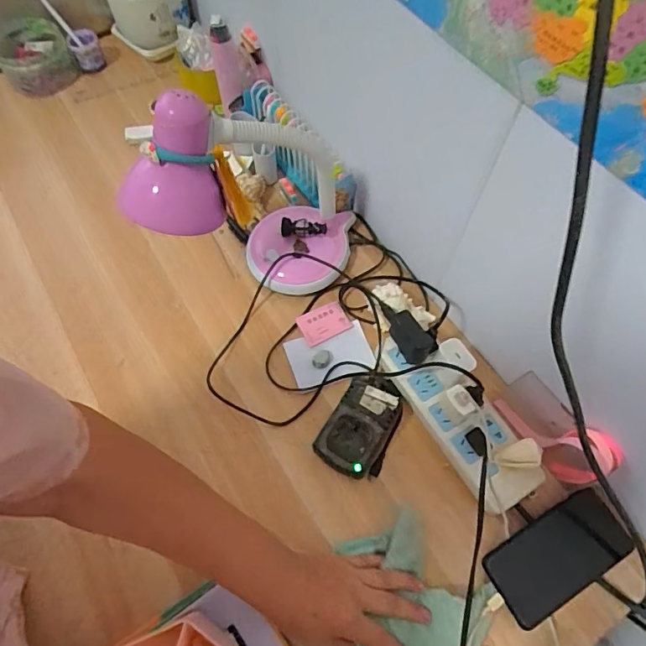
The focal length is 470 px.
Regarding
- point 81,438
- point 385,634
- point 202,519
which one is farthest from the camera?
point 385,634

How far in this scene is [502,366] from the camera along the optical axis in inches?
28.22

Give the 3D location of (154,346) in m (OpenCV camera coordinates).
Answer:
(-0.220, 0.031, 0.617)

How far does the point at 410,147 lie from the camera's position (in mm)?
878

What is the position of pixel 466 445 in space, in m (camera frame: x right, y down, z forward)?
(0.161, 0.137, 0.531)

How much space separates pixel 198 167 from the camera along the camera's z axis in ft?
1.561

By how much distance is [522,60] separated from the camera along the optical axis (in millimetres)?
347

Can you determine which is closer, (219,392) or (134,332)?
(219,392)

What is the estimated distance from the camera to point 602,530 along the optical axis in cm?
50.9

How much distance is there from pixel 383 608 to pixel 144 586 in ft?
0.829

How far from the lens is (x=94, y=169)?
0.769m

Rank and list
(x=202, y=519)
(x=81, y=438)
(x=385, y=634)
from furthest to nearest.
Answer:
(x=385, y=634)
(x=202, y=519)
(x=81, y=438)

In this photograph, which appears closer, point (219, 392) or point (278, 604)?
point (278, 604)

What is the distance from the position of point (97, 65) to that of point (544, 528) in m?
0.983

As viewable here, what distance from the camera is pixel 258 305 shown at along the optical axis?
0.644 metres

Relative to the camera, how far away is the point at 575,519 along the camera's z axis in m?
0.515

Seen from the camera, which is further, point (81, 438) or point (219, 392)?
point (219, 392)

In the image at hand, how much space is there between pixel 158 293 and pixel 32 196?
0.295 m

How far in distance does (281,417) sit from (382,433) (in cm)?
12.4

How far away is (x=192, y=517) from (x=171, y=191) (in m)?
0.315

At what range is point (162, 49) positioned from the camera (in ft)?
2.790

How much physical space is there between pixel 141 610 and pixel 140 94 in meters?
0.795

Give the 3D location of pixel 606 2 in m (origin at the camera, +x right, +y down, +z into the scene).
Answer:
(0.121, -0.137, 0.202)
